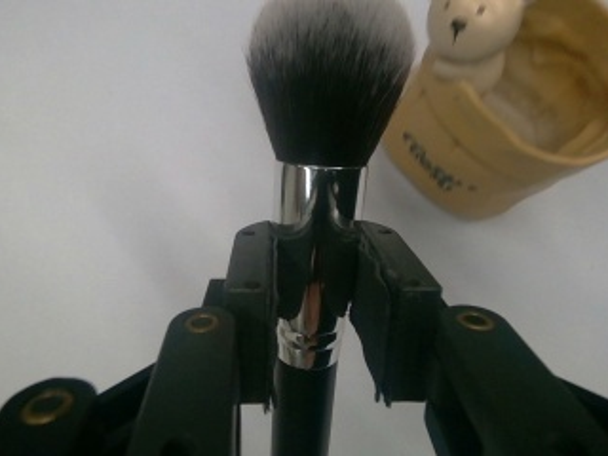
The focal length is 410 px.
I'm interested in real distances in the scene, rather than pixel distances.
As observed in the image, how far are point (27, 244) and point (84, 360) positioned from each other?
0.219 feet

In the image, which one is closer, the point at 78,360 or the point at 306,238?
the point at 306,238

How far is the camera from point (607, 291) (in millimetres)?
213

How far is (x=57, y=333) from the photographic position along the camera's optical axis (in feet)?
0.62

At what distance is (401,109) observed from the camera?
190 mm

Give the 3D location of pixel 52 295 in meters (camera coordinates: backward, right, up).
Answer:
(-0.194, -0.124, -0.033)

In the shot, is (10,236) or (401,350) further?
(10,236)

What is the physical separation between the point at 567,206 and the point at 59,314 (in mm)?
262

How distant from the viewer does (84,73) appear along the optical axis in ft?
0.74

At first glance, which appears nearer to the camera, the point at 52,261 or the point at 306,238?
the point at 306,238

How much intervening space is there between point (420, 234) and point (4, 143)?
227mm

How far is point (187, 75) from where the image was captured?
0.23 meters

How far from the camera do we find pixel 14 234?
0.20 m

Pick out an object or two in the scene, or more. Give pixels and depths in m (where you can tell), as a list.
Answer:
- brush (329,86)
- cup (540,105): 0.205 m

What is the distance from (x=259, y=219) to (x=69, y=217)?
0.323ft

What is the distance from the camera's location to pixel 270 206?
21.4 cm

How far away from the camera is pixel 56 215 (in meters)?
0.20

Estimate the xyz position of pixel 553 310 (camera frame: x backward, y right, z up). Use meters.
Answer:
(-0.209, 0.122, -0.040)
